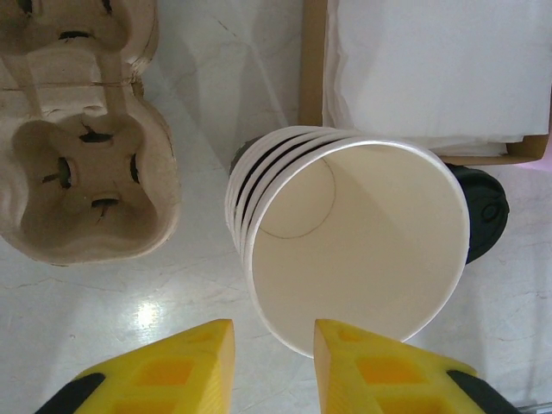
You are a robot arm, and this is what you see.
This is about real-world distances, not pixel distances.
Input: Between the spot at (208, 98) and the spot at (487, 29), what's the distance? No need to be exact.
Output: approximately 24 cm
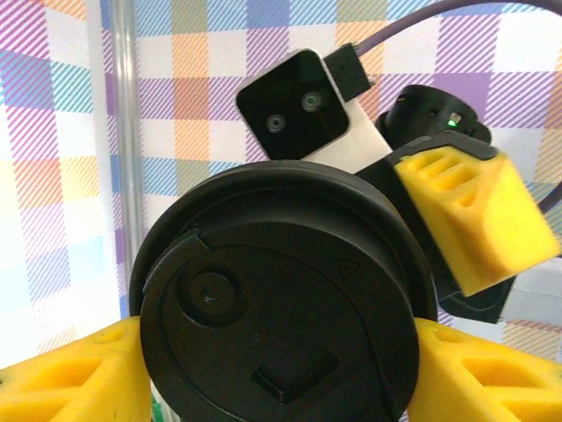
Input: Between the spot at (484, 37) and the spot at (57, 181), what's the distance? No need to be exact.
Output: approximately 81 cm
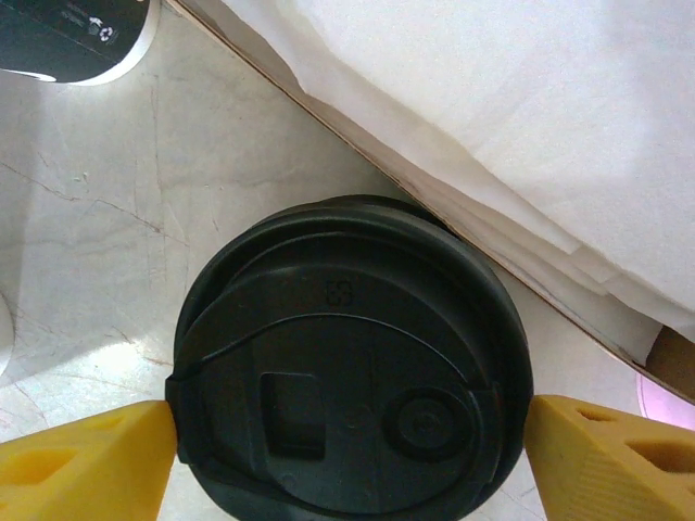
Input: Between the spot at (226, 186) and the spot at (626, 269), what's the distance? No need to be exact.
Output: approximately 14 cm
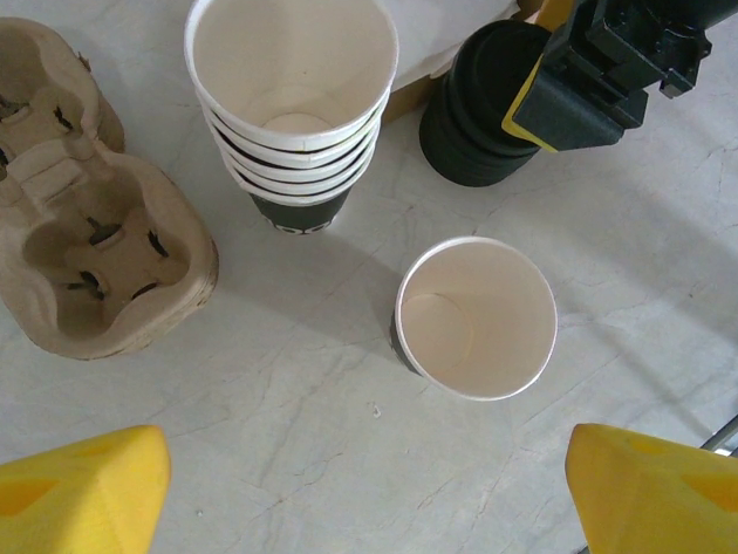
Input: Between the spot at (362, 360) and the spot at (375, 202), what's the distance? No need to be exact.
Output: approximately 12 cm
